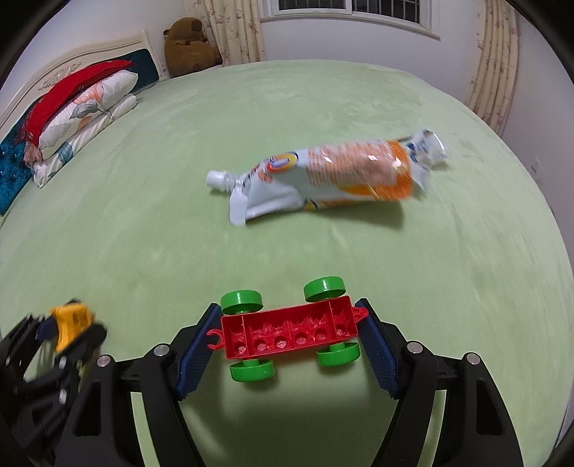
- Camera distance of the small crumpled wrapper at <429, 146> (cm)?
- 18.7 cm
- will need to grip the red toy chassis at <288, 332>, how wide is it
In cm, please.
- 2.0 cm
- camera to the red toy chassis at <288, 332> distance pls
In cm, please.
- 9.4 cm
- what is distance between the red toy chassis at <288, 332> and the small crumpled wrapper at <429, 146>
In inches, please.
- 9.2 in
